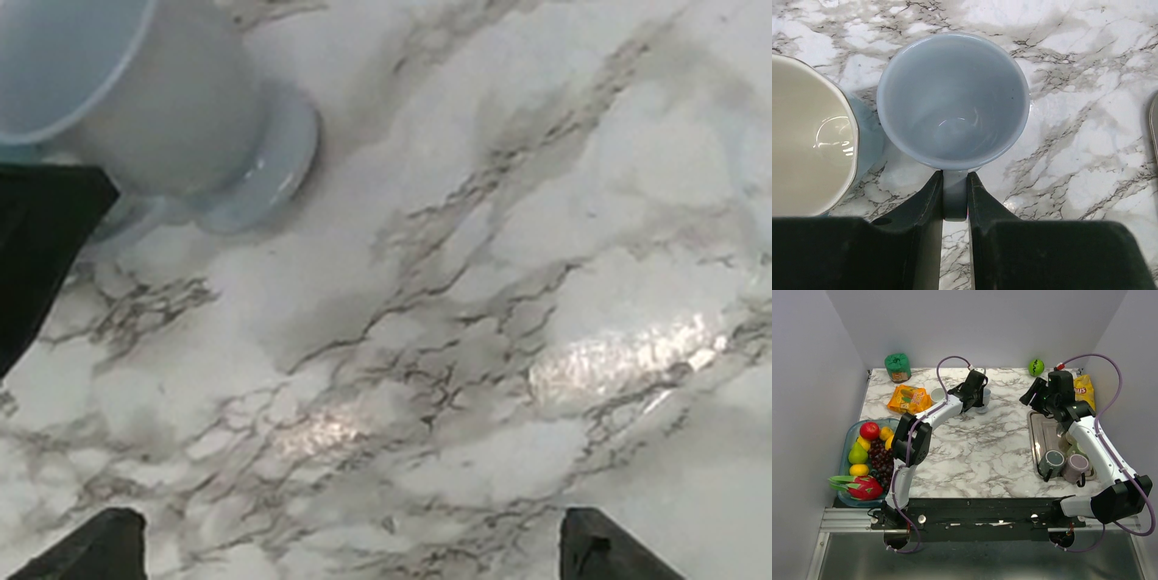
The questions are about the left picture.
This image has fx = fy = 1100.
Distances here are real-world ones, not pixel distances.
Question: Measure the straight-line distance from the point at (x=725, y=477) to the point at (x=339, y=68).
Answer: roughly 8.2 inches

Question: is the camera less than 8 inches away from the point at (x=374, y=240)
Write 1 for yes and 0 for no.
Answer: 0

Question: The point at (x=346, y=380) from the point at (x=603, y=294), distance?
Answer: roughly 4.1 inches

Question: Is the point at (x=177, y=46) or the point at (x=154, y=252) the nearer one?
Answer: the point at (x=177, y=46)

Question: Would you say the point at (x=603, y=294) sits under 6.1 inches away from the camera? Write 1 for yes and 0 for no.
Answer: 0

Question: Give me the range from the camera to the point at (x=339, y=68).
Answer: roughly 16.8 inches

